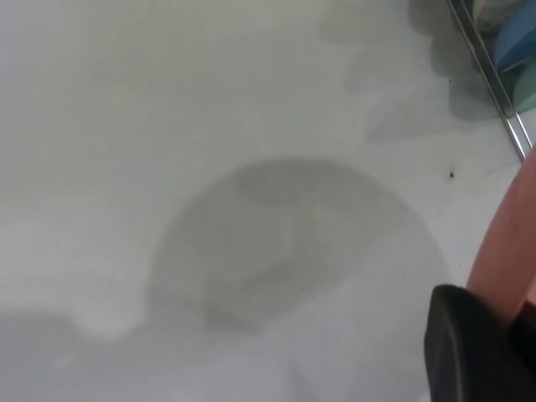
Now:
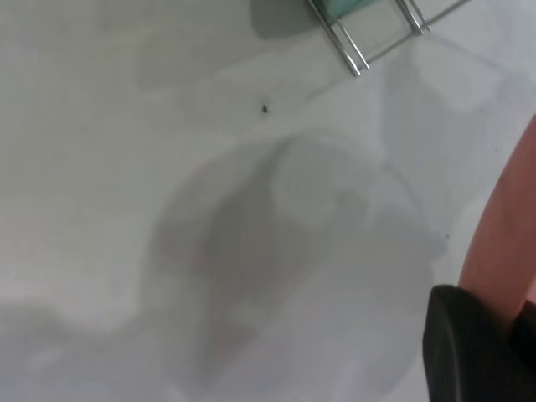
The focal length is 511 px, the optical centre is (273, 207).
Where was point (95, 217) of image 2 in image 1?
[319, 234]
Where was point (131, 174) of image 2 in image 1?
[348, 206]
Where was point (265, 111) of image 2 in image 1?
[451, 176]
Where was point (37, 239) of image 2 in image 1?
[280, 241]
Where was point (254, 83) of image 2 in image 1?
[444, 153]
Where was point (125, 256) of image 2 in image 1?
[336, 270]
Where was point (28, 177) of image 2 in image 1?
[281, 193]
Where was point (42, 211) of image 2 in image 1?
[286, 221]
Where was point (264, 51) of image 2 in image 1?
[455, 129]
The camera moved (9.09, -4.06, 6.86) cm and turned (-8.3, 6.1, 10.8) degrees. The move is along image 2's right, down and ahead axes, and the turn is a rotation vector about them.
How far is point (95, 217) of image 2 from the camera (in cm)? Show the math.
In image 1: (319, 234)
Lens distortion: small
With the camera's turn undone = (319, 234) rotated by (8.3, -6.1, -10.8) degrees = (262, 156)
Parallax in x = 262 − 95 = 167 px
Pixels from centre = 262 − 273 = -11 px
Depth = (focal length × move right − pixels from centre × move ahead) ÷ parallax = (511 × 9.09 − (-11) × 6.86) ÷ 167 = (4644.99 − (-75.46)) ÷ 167 = 4720.45 ÷ 167 = 28.3 cm
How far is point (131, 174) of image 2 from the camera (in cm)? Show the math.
In image 1: (348, 206)
Lens distortion: small
With the camera's turn undone = (348, 206) rotated by (8.3, -6.1, -10.8) degrees = (285, 123)
Parallax in x = 285 − 131 = 154 px
Pixels from centre = 285 − 273 = 12 px
Depth = (focal length × move right − pixels from centre × move ahead) ÷ parallax = (511 × 9.09 − 12 × 6.86) ÷ 154 = (4644.99 − 82.32) ÷ 154 = 4562.67 ÷ 154 = 29.6 cm
